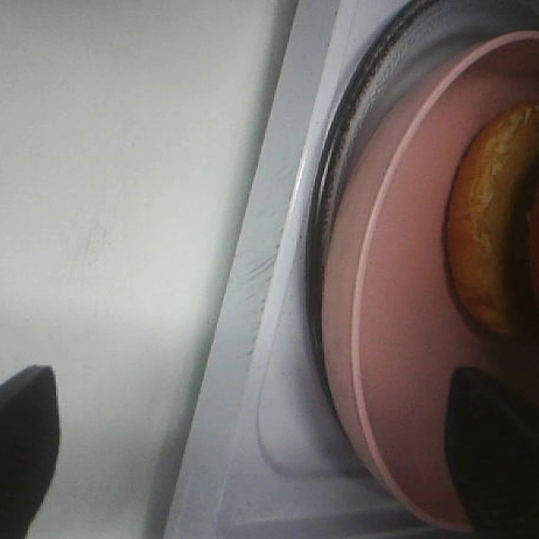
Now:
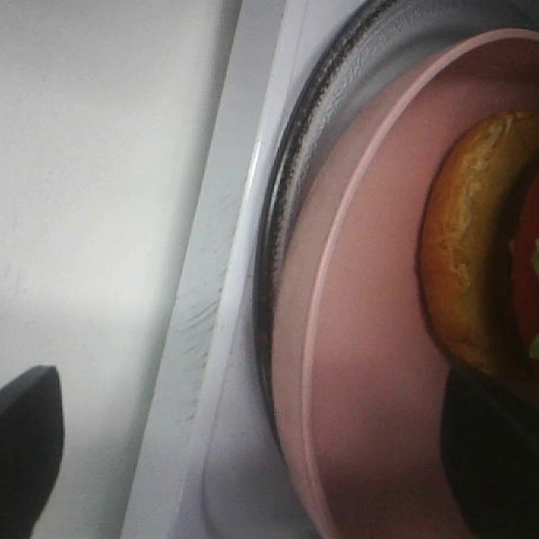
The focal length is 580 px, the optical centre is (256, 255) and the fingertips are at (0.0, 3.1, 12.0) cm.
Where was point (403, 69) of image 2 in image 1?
[436, 64]
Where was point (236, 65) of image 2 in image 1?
[293, 54]
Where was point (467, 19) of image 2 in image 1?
[491, 21]
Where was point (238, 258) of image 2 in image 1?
[293, 220]
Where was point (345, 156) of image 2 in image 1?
[387, 138]
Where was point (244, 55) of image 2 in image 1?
[301, 44]
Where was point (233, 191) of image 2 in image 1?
[289, 164]
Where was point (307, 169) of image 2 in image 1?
[354, 147]
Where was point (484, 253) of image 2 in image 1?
[504, 224]
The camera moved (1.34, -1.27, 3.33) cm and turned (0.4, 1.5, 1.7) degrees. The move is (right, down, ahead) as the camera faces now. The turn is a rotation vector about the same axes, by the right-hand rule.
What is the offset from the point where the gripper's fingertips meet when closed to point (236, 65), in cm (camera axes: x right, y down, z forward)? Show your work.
Match in image 1: (293, 54)
Lens distortion: small
With the camera's turn undone = (293, 54) rotated by (-0.4, -1.5, -1.7) degrees = (272, 58)
Parallax in x = 272 − 236 = 36 px
Pixels from centre = 272 − 256 = 16 px
Depth = (focal length × move right − pixels from centre × move ahead) / parallax = (580 × 1.34 − 16 × 3.33) / 36 = (777.2 − 53.28) / 36 = 723.92 / 36 = 20.1 cm
Right of the camera = (x − centre x) × depth / focal length = (236 − 256) × 20.1 / 580 = -0.7 cm
Down from the camera = (y − centre y) × depth / focal length = (65 − 255) × 20.1 / 580 = -6.6 cm
Offset = (right, down, depth) − fingertips = (-0.7, -6.6, 20.1) − (0.0, 3.1, 12.0) = (-0.7, -9.7, 8.1) cm
Would closing now pinch that exact spot? no
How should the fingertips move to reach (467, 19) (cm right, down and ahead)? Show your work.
Match in image 1: (491, 21)
Lens distortion: small
With the camera's turn undone = (491, 21) rotated by (-0.4, -1.5, -1.7) degrees = (466, 21)
Parallax in y = 21 − 19 = 2 px, too small to triangulate
Depth ≈ 23.1 cm
Right of the camera = (x − centre x) × depth / focal length = (467 − 256) × 23.1 / 580 = 8.4 cm
Down from the camera = (y − centre y) × depth / focal length = (19 − 255) × 23.1 / 580 = -9.4 cm
Offset = (right, down, depth) − fingertips = (8.4, -9.4, 23.1) − (0.0, 3.1, 12.0) = (8.4, -12.5, 11.1) cm
Would closing now pinch that exact spot? no
